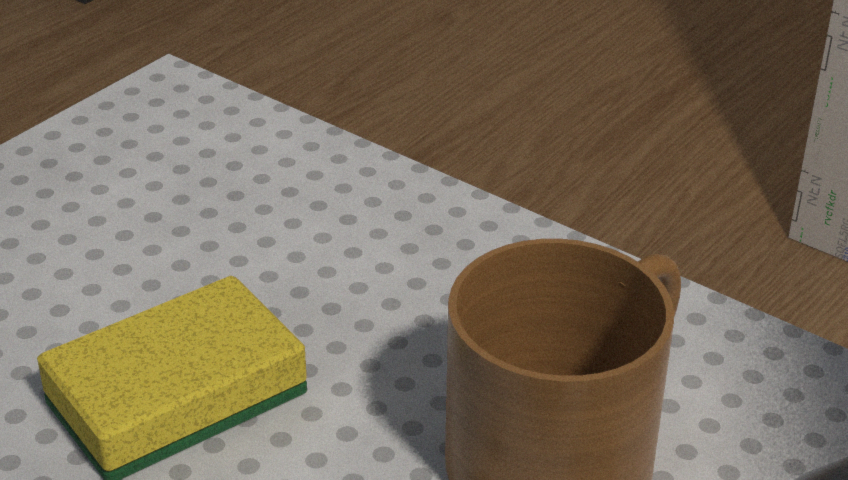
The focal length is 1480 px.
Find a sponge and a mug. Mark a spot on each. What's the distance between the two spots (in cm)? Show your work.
Sponge: pixel (172, 376), depth: about 60.2 cm
Mug: pixel (562, 334), depth: about 61.2 cm
Gap across the image: about 16.0 cm
Depth gap = 61.2 - 60.2 = 1.0 cm
Straight-line distance = sqrt(gap across the image^2 + depth gap^2) = sqrt(16.0^2 + 1.0^2) = 16.0 cm
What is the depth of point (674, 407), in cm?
62.8
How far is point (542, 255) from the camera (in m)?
0.588
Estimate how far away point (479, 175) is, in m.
2.299
